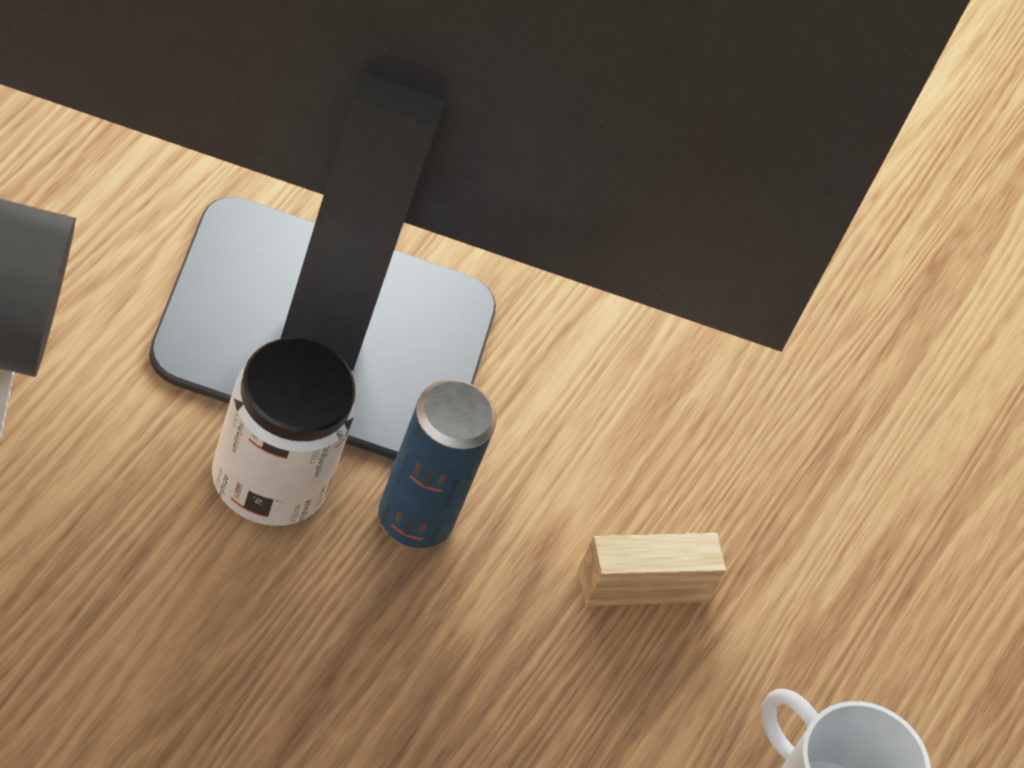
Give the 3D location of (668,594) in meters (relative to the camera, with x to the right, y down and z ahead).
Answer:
(0.106, 0.143, 2.054)

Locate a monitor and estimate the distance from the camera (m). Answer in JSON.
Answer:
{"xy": [490, 153], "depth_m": 1.932}

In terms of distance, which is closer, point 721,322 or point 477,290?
point 721,322

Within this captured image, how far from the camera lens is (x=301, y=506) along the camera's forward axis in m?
2.008

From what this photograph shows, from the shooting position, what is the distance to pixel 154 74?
76.70 inches

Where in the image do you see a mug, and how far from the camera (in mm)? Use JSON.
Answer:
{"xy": [844, 735], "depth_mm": 1989}

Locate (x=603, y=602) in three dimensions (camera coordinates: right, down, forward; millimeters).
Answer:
(62, 148, 2048)

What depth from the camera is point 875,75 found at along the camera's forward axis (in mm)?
1799

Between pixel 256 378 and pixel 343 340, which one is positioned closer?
pixel 256 378

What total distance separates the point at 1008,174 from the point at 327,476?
66.8 cm

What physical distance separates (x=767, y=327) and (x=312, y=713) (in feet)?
1.285

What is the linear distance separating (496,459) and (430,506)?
0.383 ft

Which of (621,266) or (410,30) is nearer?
(410,30)

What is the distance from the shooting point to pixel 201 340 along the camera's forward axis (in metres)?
2.085

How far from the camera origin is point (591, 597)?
6.690 feet

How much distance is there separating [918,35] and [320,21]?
372mm

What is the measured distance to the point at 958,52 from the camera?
7.969 ft

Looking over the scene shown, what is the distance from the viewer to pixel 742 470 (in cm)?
214.4

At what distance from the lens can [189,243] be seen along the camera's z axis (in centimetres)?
214.2
